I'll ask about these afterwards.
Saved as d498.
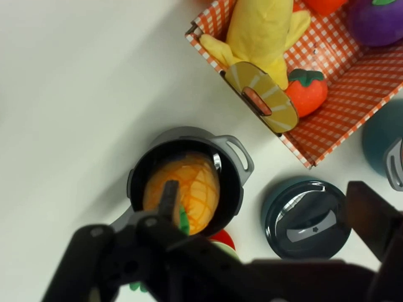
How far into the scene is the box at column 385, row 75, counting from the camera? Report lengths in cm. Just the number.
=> 31.8
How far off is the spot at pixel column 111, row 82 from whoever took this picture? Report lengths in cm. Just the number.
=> 36.7
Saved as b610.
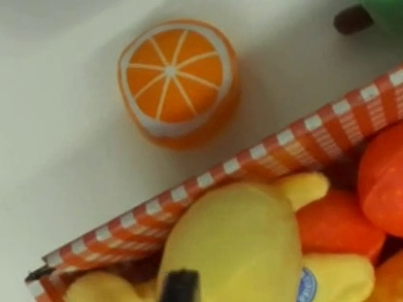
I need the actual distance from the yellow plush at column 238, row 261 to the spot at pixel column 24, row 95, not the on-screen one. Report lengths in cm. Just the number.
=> 17.3
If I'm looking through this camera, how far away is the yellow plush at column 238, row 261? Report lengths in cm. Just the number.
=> 23.3
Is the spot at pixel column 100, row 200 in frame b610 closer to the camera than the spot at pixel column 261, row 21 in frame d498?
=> no
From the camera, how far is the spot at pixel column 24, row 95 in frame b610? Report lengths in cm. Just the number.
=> 36.0
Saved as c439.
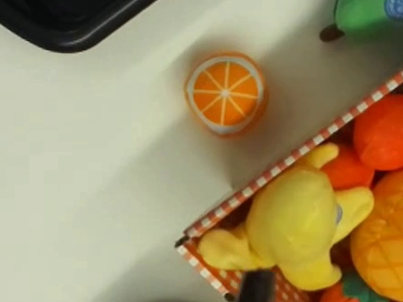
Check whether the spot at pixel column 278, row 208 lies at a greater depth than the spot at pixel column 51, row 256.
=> no
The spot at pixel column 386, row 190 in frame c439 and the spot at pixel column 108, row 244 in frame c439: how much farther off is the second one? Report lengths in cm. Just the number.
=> 9.1
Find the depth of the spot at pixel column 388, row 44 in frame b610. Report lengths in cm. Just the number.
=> 32.2
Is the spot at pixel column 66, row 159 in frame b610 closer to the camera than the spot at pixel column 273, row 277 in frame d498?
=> no
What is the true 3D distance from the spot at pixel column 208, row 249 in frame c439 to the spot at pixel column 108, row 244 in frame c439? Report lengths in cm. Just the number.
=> 12.4
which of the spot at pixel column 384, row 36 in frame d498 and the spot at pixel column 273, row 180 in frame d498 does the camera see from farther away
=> spot at pixel column 273, row 180 in frame d498
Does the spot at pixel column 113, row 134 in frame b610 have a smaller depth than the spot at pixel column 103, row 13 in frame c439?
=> yes
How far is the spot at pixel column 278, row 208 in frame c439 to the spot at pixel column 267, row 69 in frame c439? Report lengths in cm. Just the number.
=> 12.1
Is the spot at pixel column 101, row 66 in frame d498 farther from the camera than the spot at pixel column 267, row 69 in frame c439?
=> no
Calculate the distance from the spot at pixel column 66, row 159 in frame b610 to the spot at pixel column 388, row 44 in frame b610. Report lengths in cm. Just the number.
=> 16.4
